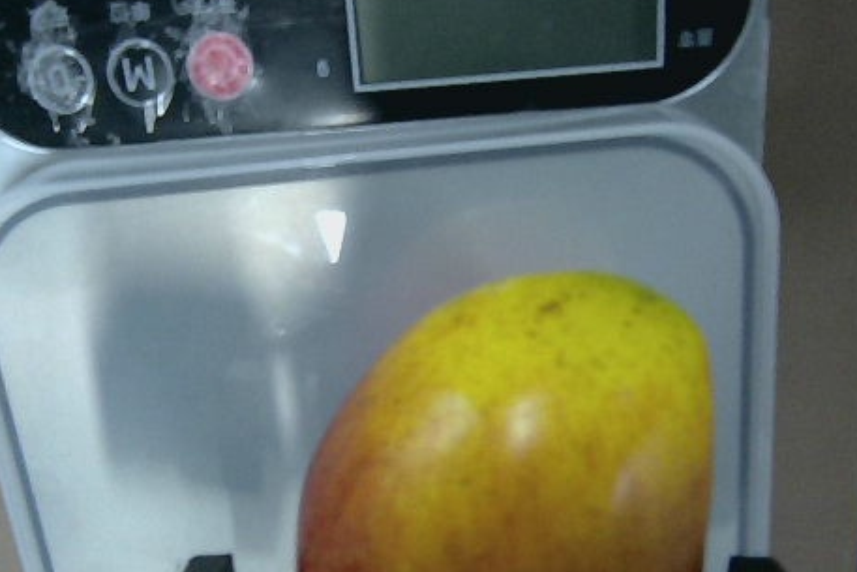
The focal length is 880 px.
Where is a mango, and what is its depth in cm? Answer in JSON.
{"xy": [518, 509], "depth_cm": 12.3}
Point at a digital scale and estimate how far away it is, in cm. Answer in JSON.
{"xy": [145, 417], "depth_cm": 18.5}
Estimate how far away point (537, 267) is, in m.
0.178
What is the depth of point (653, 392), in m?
0.128
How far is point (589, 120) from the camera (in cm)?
16.9
